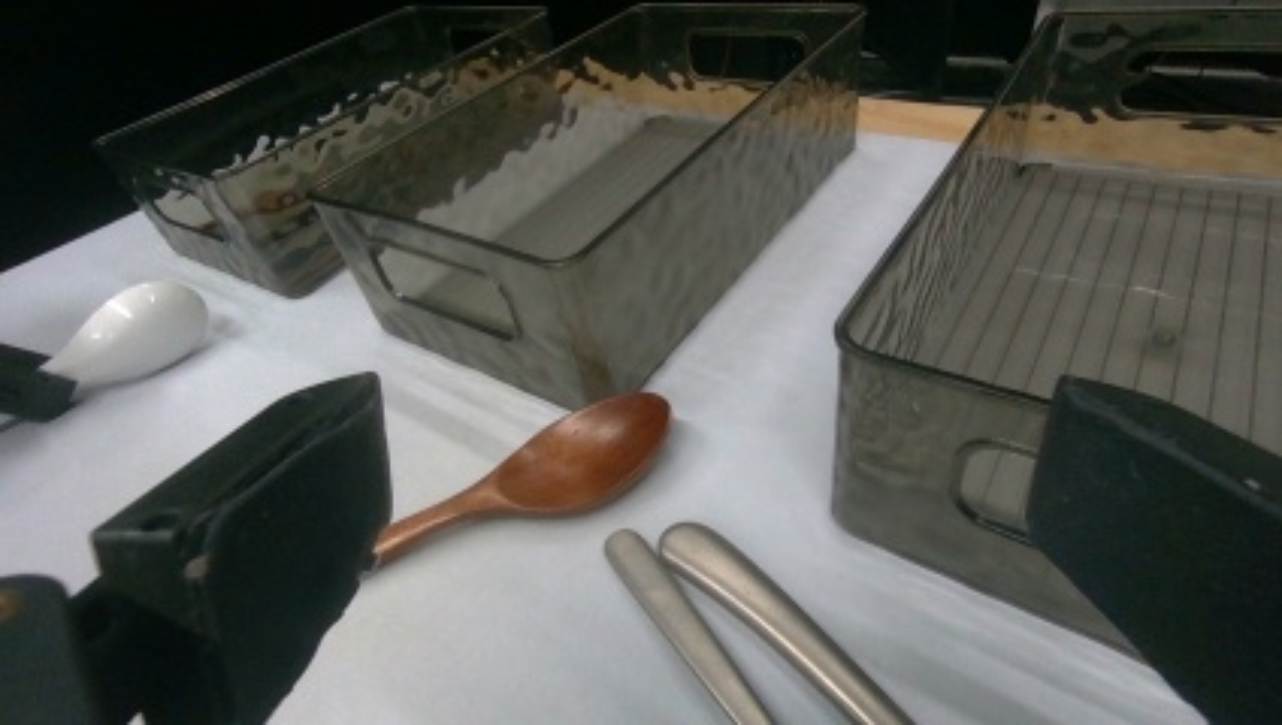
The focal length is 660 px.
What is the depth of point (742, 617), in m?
0.188
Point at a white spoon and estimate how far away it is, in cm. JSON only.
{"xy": [143, 327], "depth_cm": 32.2}
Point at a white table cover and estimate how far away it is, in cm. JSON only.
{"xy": [497, 632], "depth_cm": 20.0}
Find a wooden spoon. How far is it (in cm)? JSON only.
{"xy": [585, 460], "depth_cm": 23.0}
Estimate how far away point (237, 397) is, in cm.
30.8
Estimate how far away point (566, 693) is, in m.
0.182
